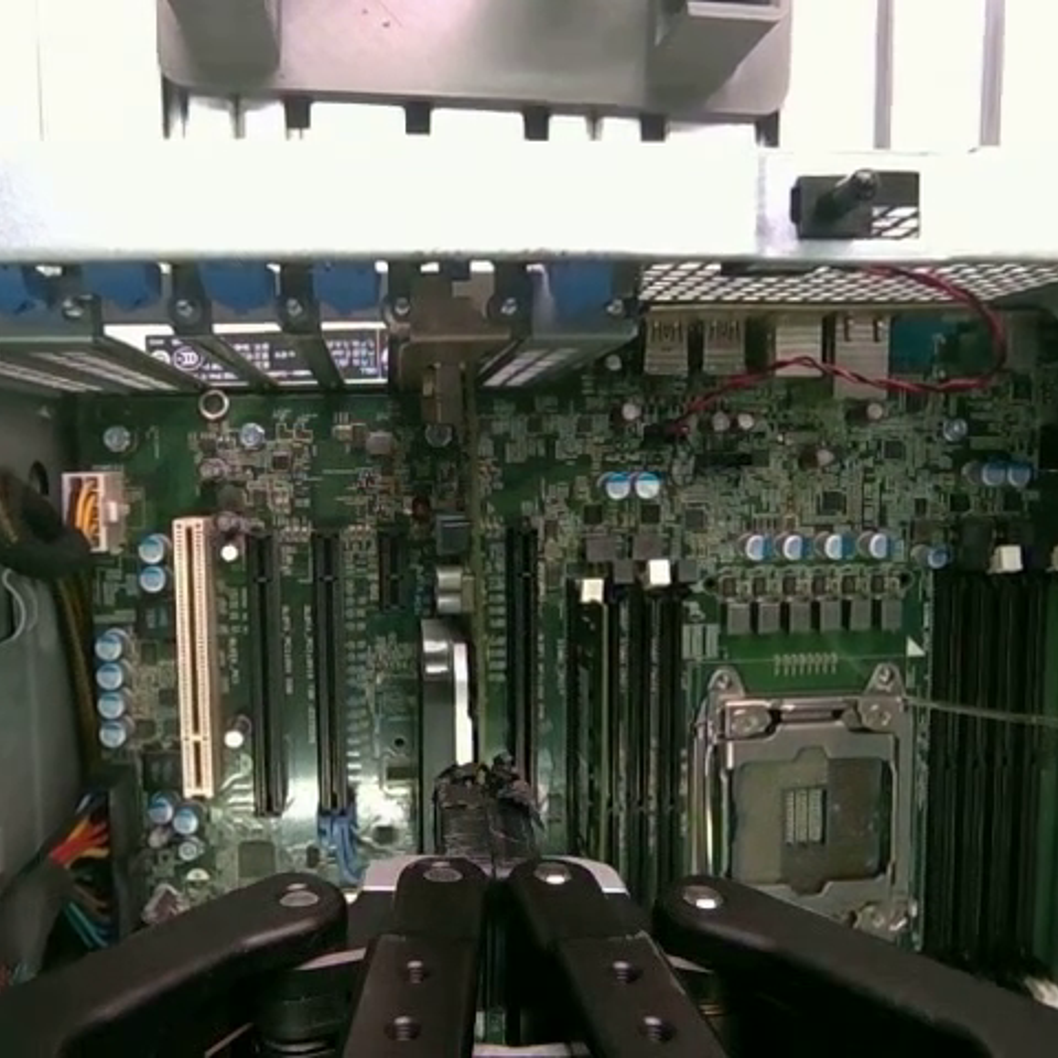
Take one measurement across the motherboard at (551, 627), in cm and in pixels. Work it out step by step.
Physical size ≈ 27.4 cm
Edges: (95, 627), (933, 627)
Size in the image = 933 - 95 = 838 px
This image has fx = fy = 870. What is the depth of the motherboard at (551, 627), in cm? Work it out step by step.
Distance from the camera = focal length · physical size / size in the image = 870 · 27.4 / 838 = 28.4 cm
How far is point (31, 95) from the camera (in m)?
0.276
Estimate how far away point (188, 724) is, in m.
0.265
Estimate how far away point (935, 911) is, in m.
0.295
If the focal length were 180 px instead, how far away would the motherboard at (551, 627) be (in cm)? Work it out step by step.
Distance from the camera = focal length · physical size / size in the image = 180 · 27.4 / 838 = 5.9 cm
